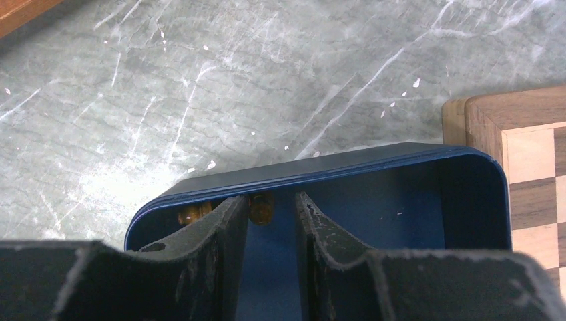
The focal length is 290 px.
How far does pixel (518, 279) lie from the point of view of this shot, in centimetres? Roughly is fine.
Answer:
Around 3 cm
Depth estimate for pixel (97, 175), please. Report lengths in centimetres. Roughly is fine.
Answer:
Around 18 cm
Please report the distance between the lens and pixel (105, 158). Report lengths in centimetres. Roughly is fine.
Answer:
Around 18 cm
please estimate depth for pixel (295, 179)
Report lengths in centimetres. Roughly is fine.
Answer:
Around 12 cm
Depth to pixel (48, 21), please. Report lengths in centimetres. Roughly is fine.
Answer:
Around 17 cm
